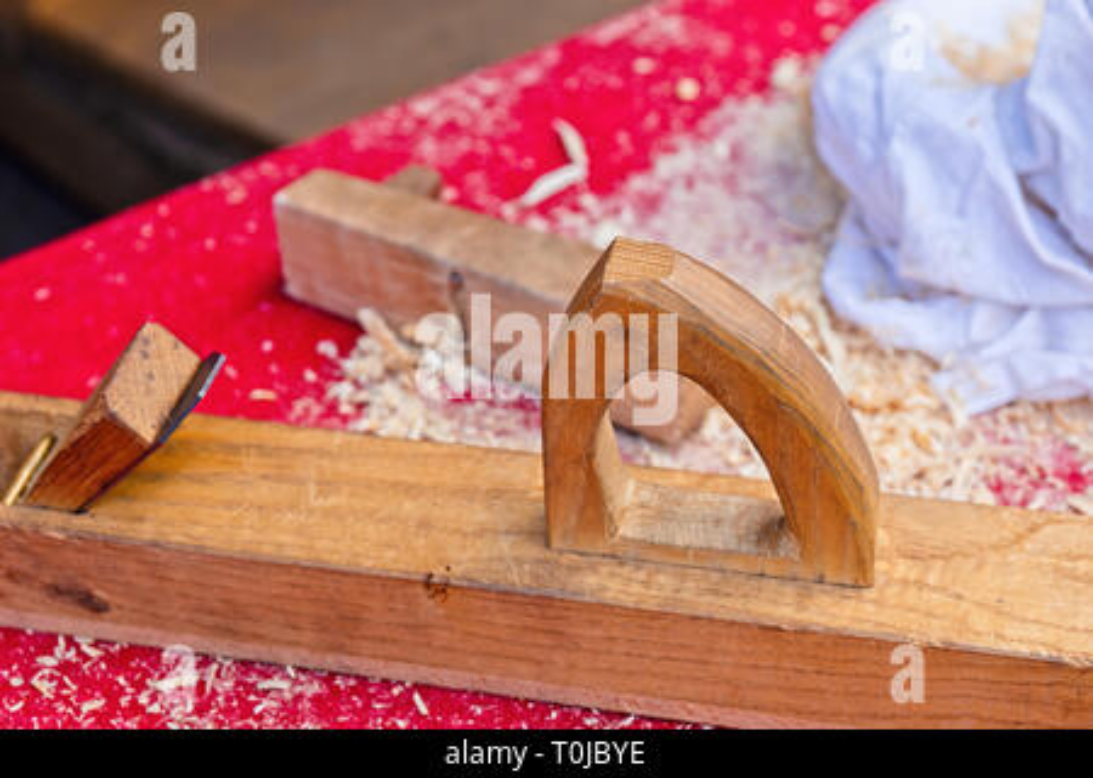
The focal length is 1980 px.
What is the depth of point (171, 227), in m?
0.931
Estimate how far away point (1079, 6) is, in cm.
79.9
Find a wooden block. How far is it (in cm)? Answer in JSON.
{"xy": [435, 268], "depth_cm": 82.2}
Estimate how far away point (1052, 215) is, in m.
0.822
